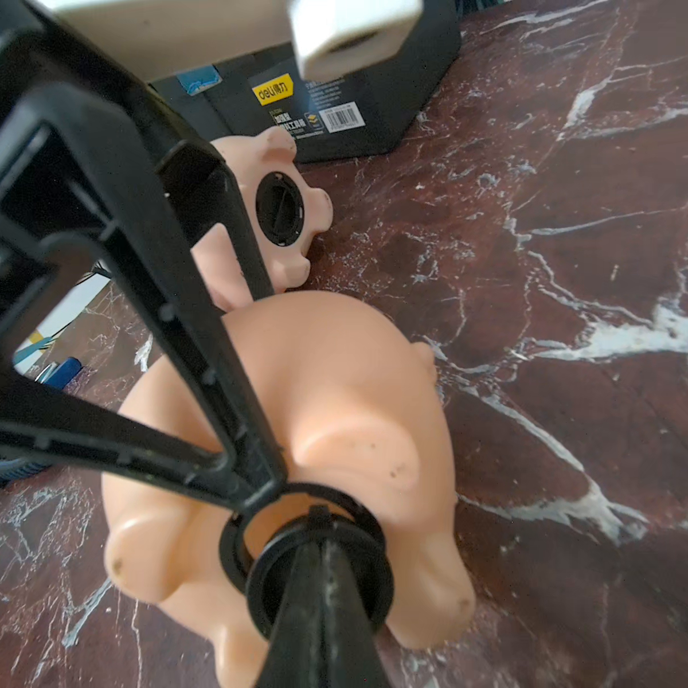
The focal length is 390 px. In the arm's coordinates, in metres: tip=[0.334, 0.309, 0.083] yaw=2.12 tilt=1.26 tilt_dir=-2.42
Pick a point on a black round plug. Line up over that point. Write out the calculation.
Black round plug: at (270, 582)
Spot straight below the gripper: (412, 616)
Offset right in the picture ~ -0.009 m
Offset up in the picture ~ -0.005 m, ignoring height (the point only appears above the landing spot because of the viewpoint)
Picture right, in the arm's axes = (cos(yaw), sin(yaw)) = (cos(2.12), sin(2.12)) = (-0.522, 0.853)
Picture up, in the arm's axes = (-sin(yaw), cos(yaw)) = (-0.853, -0.522)
Move = offset right * picture right + offset up * picture up = -0.009 * (-0.522, 0.853) + (-0.005) * (-0.853, -0.522) = (0.009, -0.005) m
Target = tip + move = (0.334, 0.309) + (0.009, -0.005) = (0.343, 0.304) m
Distance to move = sqrt(0.009**2 + (-0.005)**2) = 0.010 m
Lined up before the move (within 0.02 m)? 0.010 < 0.02, so yes
